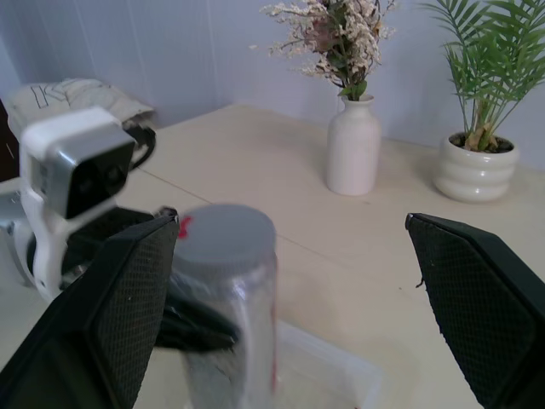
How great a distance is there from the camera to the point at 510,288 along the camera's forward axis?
0.204 feet

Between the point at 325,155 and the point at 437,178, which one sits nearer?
the point at 437,178

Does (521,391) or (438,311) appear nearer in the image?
(521,391)

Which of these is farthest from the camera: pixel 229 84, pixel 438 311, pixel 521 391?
pixel 229 84

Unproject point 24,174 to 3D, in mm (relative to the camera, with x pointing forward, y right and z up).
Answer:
(156, -114, 13)

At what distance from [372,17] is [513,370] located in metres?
0.374

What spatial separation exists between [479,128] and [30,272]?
53.4cm

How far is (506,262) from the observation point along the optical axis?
6.7cm

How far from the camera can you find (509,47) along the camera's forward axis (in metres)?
0.398

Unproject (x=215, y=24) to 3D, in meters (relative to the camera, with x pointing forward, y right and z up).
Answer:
(0.843, -0.132, 0.448)

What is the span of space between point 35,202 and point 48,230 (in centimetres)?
1.7

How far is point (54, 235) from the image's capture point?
17.2cm

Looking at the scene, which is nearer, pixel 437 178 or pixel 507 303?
pixel 507 303

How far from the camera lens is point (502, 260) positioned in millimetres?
68

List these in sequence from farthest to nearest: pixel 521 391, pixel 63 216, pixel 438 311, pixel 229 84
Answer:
pixel 229 84 → pixel 63 216 → pixel 438 311 → pixel 521 391

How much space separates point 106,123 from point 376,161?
1.328 ft

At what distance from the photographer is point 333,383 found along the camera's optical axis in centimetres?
26.2

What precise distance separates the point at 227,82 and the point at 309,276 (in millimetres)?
686

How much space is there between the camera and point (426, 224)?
3.69 inches

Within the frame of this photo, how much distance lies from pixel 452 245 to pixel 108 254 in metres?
0.078

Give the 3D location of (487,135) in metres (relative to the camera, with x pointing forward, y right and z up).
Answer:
(0.468, 0.307, 0.095)

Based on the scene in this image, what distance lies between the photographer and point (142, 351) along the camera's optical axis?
0.242ft

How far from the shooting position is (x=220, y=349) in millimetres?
148
